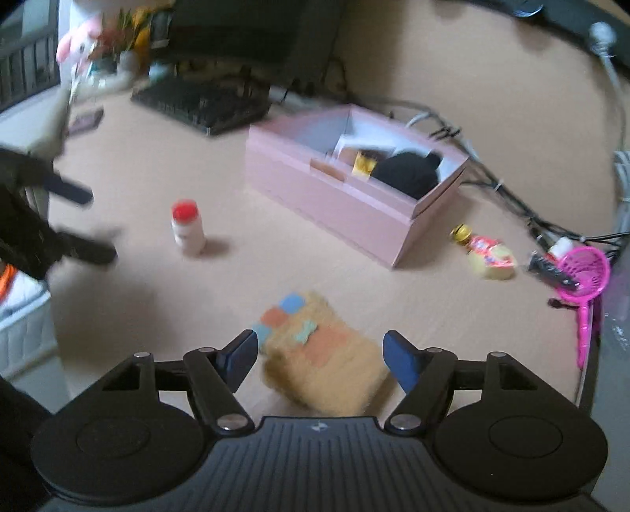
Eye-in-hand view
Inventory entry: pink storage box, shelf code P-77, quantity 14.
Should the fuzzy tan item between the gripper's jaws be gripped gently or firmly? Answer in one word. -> Gently
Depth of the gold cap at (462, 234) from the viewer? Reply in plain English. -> Close to 30 cm.
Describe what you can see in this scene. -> A black gripper is reaching over a light wood-coloured table towards a fuzzy tan item with coloured patches. Behind it are a pink open box with a few things inside, a small white bottle and some small colourful items beside a bundle of cables. A keyboard and a dark monitor are at the back, and part of another black robot device shows at the left edge.
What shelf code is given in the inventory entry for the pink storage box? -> The shelf code given is P-77.
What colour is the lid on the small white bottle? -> Red
